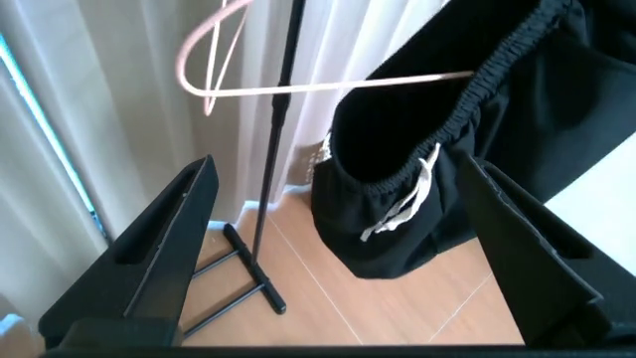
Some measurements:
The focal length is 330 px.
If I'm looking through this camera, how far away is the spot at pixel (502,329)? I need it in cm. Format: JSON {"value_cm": 128.0}
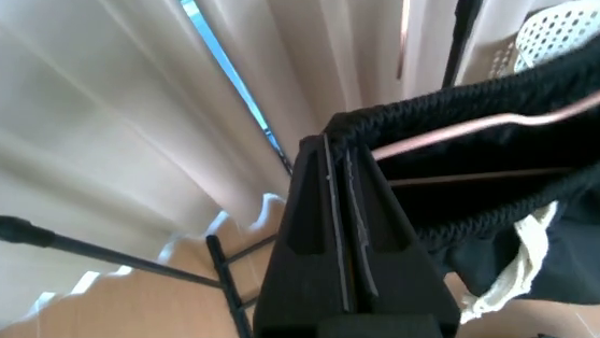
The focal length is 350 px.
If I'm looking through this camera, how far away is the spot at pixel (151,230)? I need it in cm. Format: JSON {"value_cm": 117.8}
